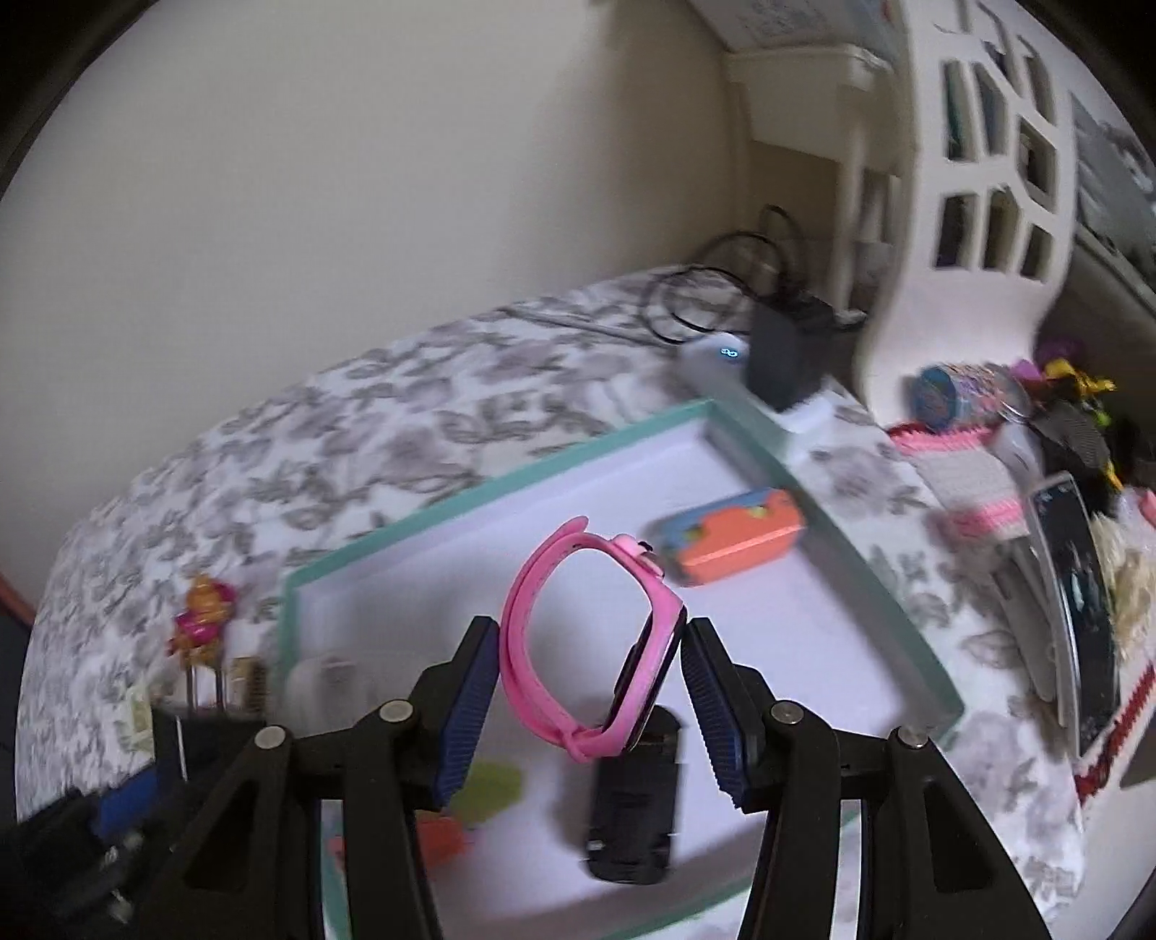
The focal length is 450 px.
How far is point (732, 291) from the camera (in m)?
0.42
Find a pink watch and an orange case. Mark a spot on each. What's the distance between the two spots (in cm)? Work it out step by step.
Pink watch: at (589, 637), depth ≈ 21.3 cm
Orange case: at (734, 547), depth ≈ 20.8 cm
Offset across the image ≈ 8.3 cm
Depth offset = 21.3 - 20.8 = 0.5 cm
Distance = √(offset across the image² + depth offset²) = √(8.3² + 0.5²) = 8.3 cm
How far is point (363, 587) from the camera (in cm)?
24.9
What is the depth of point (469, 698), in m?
0.09
